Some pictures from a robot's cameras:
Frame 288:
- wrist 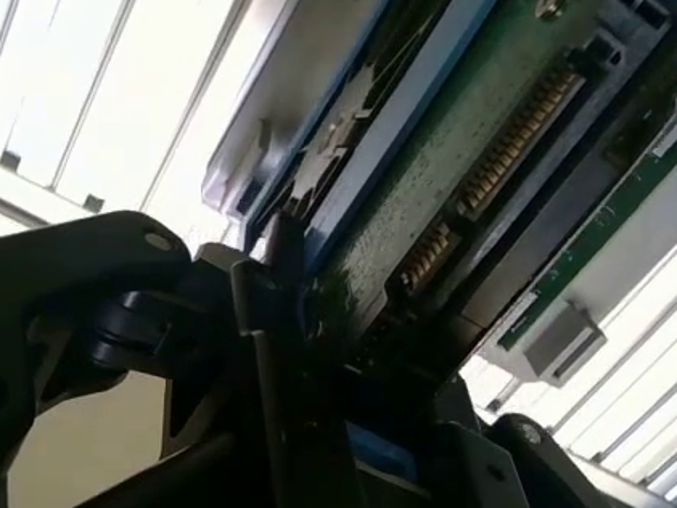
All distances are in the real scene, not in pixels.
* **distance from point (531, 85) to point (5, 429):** 0.08 meters
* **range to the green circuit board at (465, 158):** 0.10 meters
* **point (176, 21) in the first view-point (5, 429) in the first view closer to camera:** Point (5, 429) in the first view
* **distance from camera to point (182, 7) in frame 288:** 0.26 meters
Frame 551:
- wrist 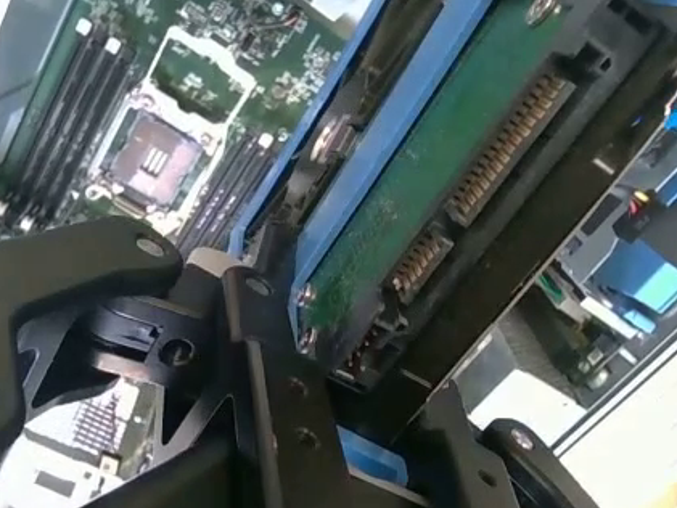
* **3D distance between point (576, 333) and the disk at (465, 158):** 0.38 meters
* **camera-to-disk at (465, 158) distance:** 0.10 meters
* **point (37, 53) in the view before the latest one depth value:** 0.26 meters
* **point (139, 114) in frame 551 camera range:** 0.45 meters
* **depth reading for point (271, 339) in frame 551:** 0.10 meters
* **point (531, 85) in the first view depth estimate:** 0.10 meters
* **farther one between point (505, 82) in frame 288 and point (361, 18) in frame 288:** Point (361, 18) in frame 288
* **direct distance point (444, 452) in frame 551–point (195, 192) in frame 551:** 0.41 meters
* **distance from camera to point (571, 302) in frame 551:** 0.45 meters
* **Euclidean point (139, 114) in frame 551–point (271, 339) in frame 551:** 0.40 meters
